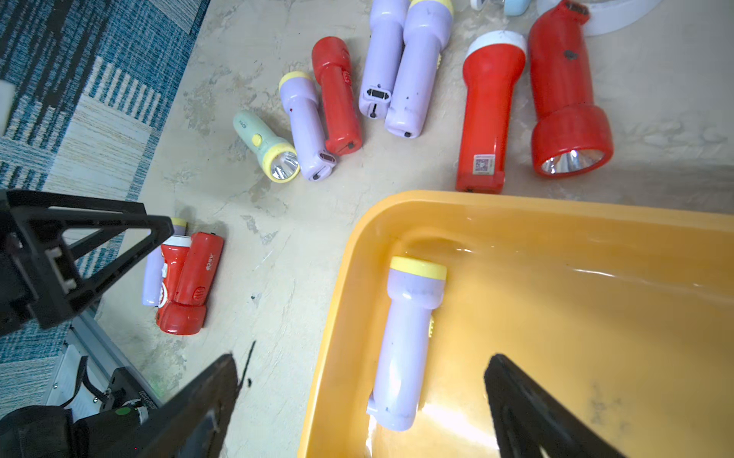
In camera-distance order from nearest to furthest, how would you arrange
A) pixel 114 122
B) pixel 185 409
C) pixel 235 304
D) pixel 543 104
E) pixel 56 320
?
pixel 185 409 → pixel 56 320 → pixel 543 104 → pixel 235 304 → pixel 114 122

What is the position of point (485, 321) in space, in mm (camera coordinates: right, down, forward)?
(99, 71, 207)

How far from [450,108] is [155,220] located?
0.914 feet

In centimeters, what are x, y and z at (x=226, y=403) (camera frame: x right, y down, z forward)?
(-4.7, 5.7, 8.9)

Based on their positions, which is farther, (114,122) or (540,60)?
(114,122)

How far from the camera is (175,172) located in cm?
45.9

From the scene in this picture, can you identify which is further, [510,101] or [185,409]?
[510,101]

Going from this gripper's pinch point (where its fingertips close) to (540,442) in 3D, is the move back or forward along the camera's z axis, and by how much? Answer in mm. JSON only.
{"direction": "back", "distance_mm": 25}

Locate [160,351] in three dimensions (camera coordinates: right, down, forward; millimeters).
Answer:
(-299, 172, 381)

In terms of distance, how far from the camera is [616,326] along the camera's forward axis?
17.4 centimetres

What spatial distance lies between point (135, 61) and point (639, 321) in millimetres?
807

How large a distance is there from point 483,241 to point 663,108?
15.3 cm

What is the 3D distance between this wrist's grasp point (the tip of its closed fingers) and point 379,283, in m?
0.144

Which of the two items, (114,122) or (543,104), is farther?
(114,122)

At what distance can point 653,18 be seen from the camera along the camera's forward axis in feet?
0.655

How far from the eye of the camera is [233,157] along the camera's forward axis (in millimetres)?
397

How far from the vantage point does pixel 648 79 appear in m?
0.194

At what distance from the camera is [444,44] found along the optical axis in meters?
0.253

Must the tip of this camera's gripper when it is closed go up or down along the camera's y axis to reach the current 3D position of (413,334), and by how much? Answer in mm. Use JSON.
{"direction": "down", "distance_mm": 27}

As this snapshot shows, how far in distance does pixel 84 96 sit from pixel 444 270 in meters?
0.675

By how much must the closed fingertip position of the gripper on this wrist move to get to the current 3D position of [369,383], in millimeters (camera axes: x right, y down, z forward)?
(5, 81, 138)

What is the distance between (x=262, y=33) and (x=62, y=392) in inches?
27.72

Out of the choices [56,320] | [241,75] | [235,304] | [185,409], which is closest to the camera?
[185,409]

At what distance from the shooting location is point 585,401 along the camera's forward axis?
17.4cm

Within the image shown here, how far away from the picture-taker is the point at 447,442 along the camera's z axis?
0.666ft

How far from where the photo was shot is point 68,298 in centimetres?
15.9

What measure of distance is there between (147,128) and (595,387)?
78.0 cm
